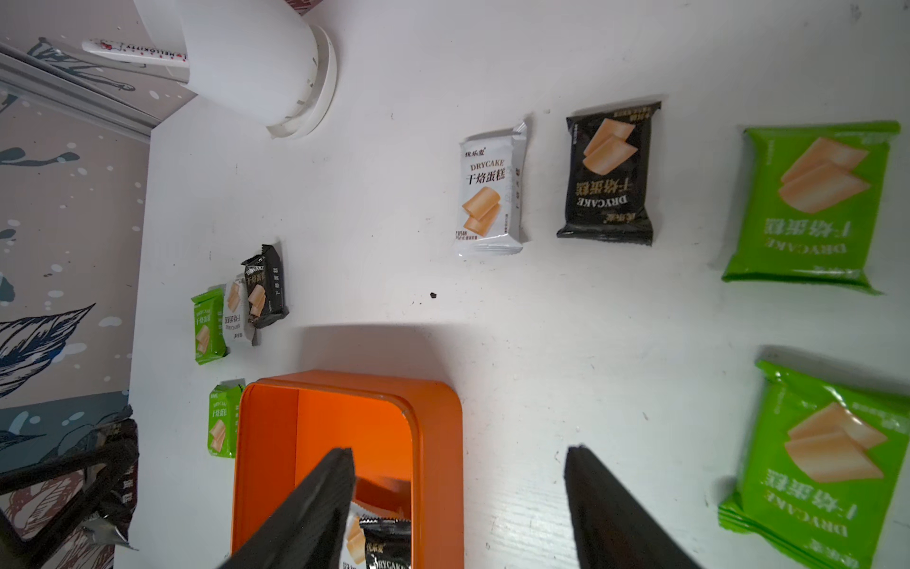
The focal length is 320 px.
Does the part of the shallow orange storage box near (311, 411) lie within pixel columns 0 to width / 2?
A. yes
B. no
A. yes

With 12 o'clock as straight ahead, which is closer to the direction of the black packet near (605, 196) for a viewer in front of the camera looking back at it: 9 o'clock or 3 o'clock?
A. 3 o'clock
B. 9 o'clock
B. 9 o'clock

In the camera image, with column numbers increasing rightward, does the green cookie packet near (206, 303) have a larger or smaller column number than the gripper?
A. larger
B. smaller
B. smaller

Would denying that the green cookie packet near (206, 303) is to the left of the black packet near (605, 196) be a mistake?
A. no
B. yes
B. yes

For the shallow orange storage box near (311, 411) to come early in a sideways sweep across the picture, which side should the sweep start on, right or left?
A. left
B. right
A. left

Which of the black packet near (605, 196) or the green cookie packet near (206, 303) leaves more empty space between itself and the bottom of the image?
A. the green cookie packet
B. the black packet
B. the black packet

